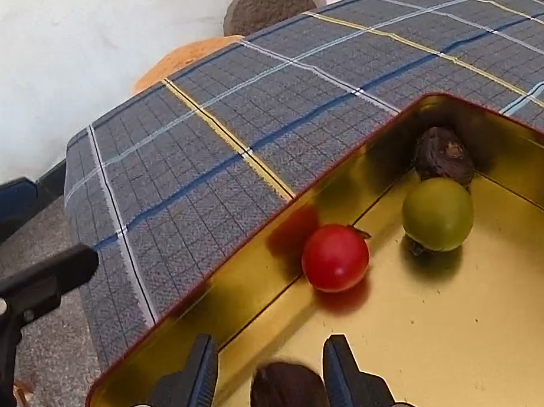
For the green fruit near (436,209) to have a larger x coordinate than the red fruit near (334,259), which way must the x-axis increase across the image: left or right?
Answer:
right
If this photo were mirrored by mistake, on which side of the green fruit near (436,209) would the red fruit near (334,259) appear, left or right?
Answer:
right
